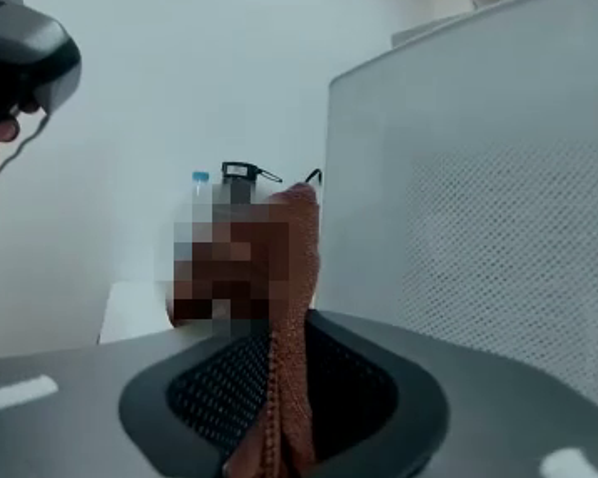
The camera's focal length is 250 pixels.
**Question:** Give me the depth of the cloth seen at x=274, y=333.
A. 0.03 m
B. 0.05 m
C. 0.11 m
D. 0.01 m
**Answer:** C

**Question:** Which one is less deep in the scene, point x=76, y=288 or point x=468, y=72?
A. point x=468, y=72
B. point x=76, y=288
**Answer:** A

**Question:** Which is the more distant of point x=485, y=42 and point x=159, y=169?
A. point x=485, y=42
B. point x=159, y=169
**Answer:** B

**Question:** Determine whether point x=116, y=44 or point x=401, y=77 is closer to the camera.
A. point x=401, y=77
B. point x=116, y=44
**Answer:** A

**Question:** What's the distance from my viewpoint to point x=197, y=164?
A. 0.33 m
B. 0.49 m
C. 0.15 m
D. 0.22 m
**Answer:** B

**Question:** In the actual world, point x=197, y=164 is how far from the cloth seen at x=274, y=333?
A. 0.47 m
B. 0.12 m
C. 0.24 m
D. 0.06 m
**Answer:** A

